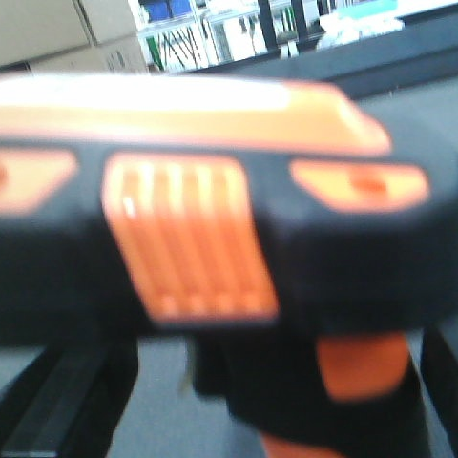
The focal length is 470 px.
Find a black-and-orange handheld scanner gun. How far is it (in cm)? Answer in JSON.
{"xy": [143, 204], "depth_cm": 5.7}
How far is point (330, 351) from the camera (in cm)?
8.6
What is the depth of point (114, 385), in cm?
9.5
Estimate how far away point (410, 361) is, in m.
0.088
